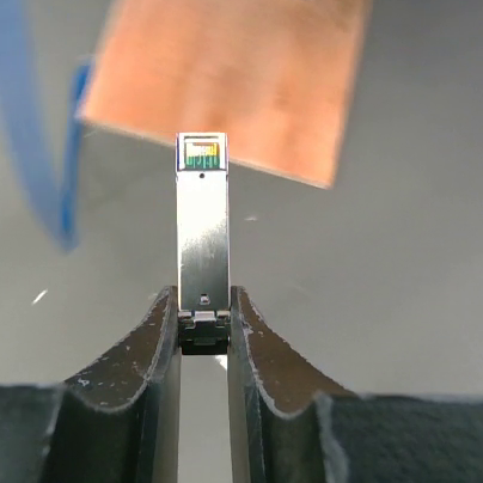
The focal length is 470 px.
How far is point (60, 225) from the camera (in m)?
0.386
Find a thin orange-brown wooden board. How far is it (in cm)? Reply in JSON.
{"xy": [205, 49], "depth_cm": 41.6}
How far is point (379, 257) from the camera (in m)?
0.413
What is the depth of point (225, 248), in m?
0.123
